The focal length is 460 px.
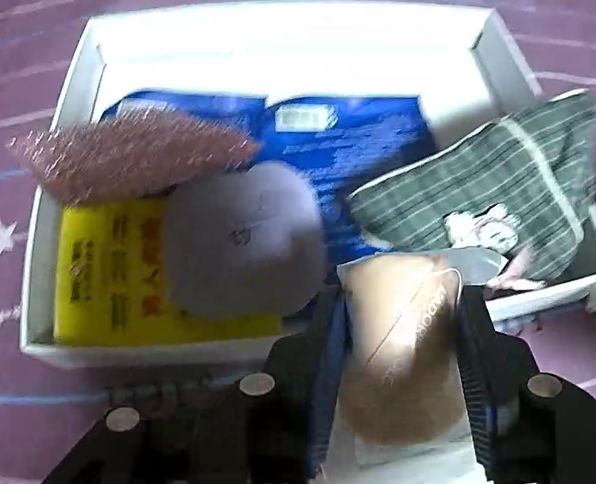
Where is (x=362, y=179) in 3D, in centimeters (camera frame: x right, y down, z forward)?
(3.3, -3.2, 23.4)

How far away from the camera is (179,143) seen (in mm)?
189

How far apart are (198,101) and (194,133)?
6.9cm

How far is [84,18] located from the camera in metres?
0.295

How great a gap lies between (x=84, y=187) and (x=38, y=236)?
4.3 centimetres

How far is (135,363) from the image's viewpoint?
0.188 m

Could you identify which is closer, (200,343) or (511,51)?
(200,343)

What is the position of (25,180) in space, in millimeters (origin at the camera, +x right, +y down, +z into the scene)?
(-167, -30, 238)

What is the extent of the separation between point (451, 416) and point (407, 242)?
0.314 feet

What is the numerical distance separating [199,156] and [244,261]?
0.167 feet

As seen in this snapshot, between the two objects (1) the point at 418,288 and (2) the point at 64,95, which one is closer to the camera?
(1) the point at 418,288

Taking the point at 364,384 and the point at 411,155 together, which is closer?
the point at 364,384

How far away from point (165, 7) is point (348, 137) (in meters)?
0.183

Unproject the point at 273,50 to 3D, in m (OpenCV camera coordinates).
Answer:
(-0.019, -0.122, 0.276)

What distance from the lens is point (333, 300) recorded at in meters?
0.114

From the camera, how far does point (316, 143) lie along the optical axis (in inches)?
9.59

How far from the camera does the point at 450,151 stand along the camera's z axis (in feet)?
0.620

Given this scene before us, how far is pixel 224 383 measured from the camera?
197mm

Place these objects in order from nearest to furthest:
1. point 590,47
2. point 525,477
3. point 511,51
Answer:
1. point 525,477
2. point 511,51
3. point 590,47

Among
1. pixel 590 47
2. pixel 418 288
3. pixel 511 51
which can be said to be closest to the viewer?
pixel 418 288

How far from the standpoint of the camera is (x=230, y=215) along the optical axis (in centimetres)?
18.2

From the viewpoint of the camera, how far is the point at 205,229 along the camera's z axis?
0.180 m

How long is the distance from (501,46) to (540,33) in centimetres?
10.0
